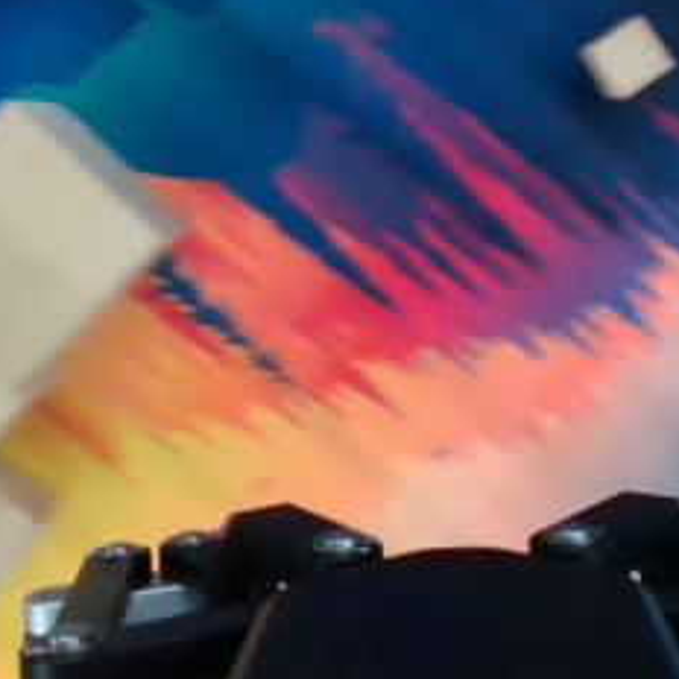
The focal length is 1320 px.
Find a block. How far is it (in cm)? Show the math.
Location: (624, 57)
Opposite edges: (594, 80), (661, 38)
Size in pixels = sqrt((661 - 594)**2 + (80 - 38)**2) = 79 px
Physical size ~ 2.6 cm
Depth = focal length * physical size / size in pixels = 1320 * 2.6 / 79 = 43.4 cm
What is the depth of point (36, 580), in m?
0.444
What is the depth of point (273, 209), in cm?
44.4
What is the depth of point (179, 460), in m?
0.446
